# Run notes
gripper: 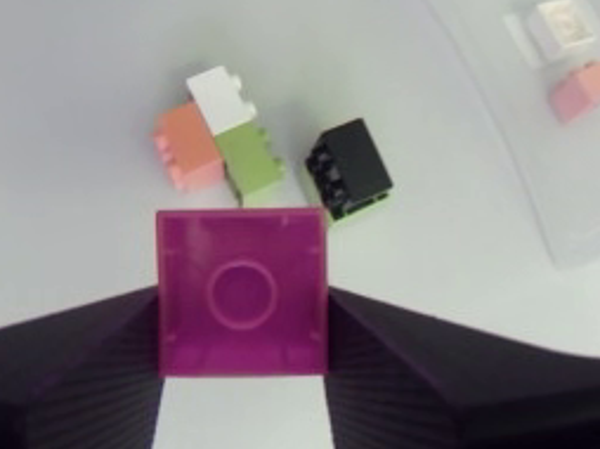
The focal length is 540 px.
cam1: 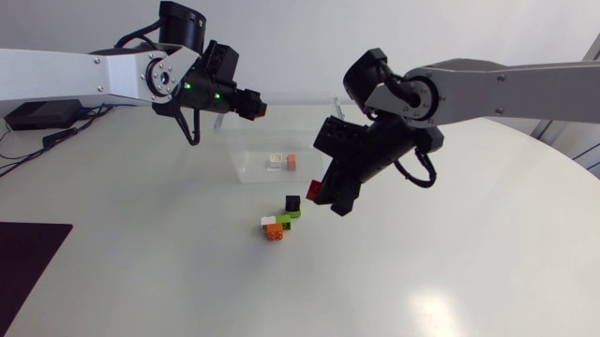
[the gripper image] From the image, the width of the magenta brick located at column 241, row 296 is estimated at 3 cm.
